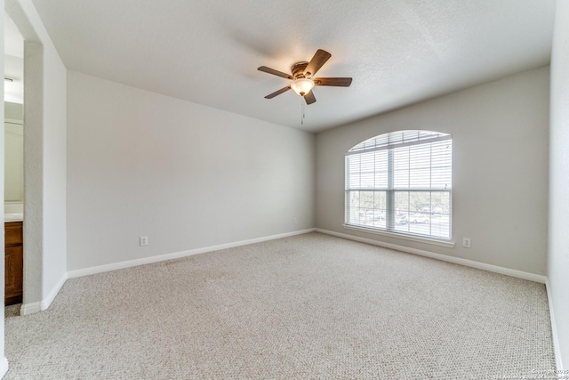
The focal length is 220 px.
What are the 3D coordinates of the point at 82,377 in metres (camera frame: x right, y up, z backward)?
(-1.17, -1.09, -1.27)

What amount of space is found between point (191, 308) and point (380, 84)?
3408mm

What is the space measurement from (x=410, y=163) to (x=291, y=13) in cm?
304

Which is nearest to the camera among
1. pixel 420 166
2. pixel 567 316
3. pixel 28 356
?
pixel 567 316

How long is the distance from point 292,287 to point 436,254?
2463 mm

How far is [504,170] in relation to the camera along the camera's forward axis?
2777 millimetres

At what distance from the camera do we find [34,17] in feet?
5.69

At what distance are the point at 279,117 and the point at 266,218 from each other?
2.05 metres

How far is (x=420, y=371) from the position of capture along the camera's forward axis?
1.31 m

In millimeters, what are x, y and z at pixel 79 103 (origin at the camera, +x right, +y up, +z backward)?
(-2514, 1058, -2686)

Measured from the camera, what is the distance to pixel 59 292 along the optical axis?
7.44ft

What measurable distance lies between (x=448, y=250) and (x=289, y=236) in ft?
9.41

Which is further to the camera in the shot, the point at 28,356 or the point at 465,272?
the point at 465,272

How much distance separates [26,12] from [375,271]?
4097mm

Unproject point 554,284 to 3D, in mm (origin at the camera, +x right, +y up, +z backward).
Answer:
(2210, -772, -1793)

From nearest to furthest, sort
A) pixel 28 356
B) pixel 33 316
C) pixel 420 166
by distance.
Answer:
1. pixel 28 356
2. pixel 33 316
3. pixel 420 166

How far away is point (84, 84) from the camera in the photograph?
8.88ft

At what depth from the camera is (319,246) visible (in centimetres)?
413

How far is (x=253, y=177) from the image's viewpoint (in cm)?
439

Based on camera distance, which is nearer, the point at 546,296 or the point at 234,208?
the point at 546,296

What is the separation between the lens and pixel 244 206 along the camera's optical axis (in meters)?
4.24

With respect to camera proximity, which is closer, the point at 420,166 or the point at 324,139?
the point at 420,166

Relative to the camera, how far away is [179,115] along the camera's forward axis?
3.42 meters
